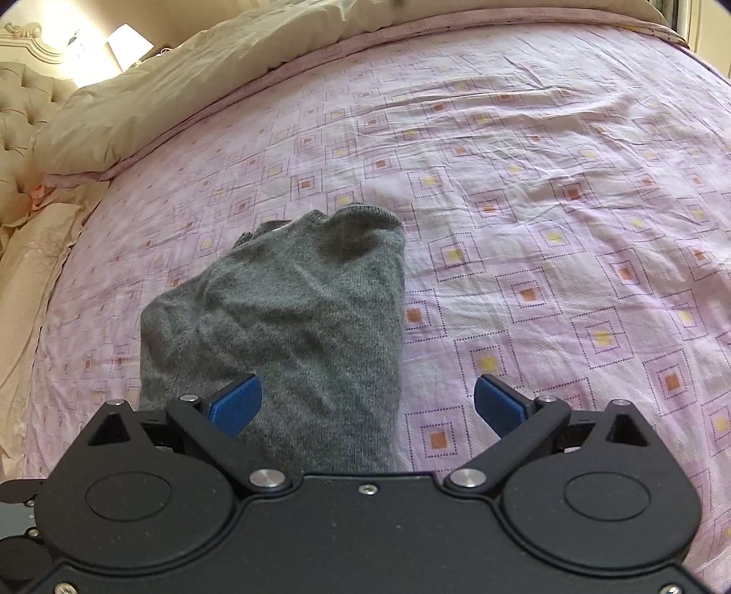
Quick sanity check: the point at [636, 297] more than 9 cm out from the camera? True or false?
true

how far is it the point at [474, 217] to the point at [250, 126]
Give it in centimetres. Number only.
42.1

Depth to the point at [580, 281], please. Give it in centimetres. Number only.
21.3

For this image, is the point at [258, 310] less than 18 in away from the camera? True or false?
true

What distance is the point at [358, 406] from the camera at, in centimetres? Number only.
17.5

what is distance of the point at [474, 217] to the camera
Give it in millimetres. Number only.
267

